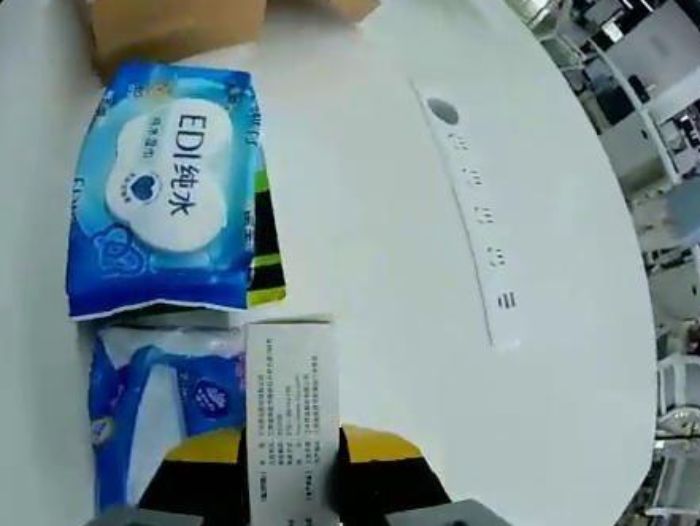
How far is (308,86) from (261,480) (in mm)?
299

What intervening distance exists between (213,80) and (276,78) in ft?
0.278

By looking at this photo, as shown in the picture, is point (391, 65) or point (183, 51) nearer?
point (183, 51)

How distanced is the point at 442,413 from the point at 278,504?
7.39 inches

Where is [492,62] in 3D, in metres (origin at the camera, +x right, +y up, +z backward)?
(0.255, 0.335, -0.457)

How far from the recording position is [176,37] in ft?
0.676

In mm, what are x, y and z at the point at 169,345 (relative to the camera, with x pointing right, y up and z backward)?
(-83, -38, -136)

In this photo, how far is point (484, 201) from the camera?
31.8 centimetres

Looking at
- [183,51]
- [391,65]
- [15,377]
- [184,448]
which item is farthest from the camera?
[391,65]

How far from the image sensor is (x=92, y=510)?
11.9 cm

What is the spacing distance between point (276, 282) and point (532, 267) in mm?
270

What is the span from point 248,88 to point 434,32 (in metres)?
0.372

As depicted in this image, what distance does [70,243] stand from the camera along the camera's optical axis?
0.433ft

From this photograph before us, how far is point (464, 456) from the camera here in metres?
0.232

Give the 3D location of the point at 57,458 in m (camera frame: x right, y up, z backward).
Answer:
(-0.177, -0.123, -0.121)

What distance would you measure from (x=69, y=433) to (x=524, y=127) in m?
0.597

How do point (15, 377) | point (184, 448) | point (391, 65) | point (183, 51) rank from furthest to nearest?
point (391, 65)
point (183, 51)
point (15, 377)
point (184, 448)

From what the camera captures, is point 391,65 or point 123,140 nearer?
point 123,140

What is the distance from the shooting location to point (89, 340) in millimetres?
154

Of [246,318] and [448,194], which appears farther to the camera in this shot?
[448,194]

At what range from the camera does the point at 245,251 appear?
0.172 m

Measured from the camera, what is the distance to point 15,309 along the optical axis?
5.29 inches

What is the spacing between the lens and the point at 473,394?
0.821 ft
